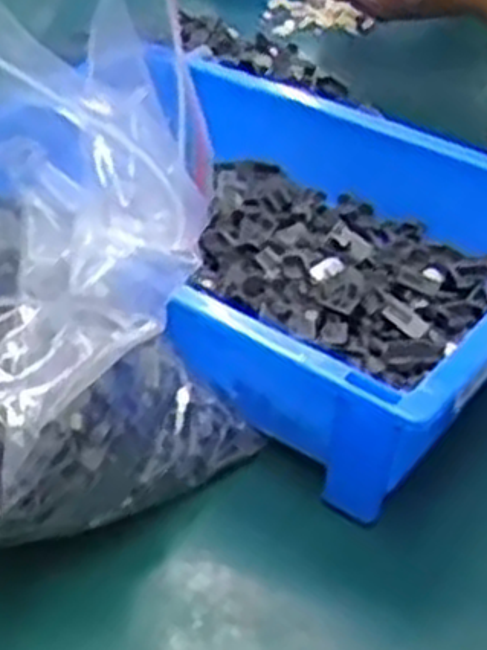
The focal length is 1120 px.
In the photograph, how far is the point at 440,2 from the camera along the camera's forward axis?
77.4 centimetres

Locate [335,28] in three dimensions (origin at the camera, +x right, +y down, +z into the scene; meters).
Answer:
(0.074, -0.244, 0.933)

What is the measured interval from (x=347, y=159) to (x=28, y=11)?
0.257 meters

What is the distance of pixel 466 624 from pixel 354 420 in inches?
3.62

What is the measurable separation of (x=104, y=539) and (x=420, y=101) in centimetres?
46.7

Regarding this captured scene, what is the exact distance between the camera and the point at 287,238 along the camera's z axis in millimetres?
590

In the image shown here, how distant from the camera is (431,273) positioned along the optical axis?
583 millimetres

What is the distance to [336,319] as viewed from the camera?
520 mm

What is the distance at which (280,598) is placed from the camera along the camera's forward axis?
17.88 inches

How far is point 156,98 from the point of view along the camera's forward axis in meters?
0.437

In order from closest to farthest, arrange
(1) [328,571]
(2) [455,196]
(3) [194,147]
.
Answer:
(3) [194,147] < (1) [328,571] < (2) [455,196]

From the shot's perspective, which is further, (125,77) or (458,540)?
(458,540)

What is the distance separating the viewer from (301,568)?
18.47 inches

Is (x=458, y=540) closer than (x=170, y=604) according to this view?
No

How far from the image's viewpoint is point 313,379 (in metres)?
0.459

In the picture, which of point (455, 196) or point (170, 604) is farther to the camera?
point (455, 196)

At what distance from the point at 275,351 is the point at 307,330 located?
5.3 centimetres

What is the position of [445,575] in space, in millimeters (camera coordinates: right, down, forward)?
(83, 104, 476)

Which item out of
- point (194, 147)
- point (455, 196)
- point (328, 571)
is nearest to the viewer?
point (194, 147)

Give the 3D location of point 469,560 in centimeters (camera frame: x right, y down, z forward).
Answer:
(9.3, 9.8, 48.1)

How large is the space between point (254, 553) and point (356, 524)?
47 millimetres

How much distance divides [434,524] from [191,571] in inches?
4.41

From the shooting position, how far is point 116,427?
0.428 meters
